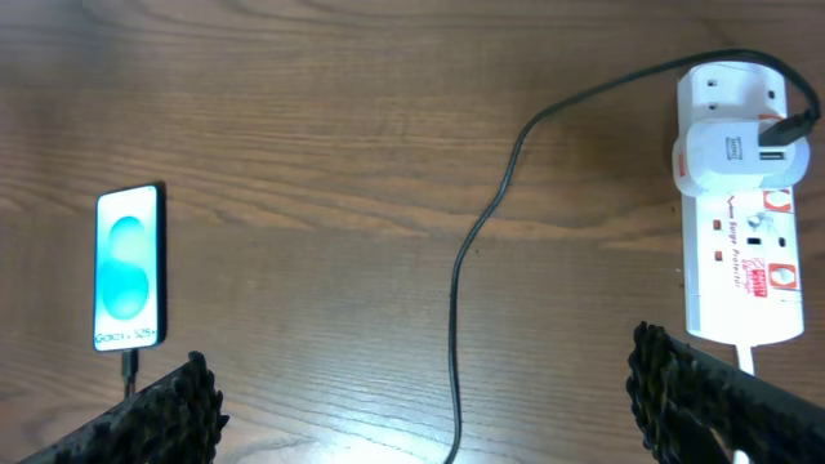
What is the projected distance from the fingertips to the phone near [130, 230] along the approach direction (cm)? around 29.6 cm
Compared with the jaws, is the phone on the left or the right? left
Distance of the white power strip from the gripper fingertips (cm)? around 29.5 cm
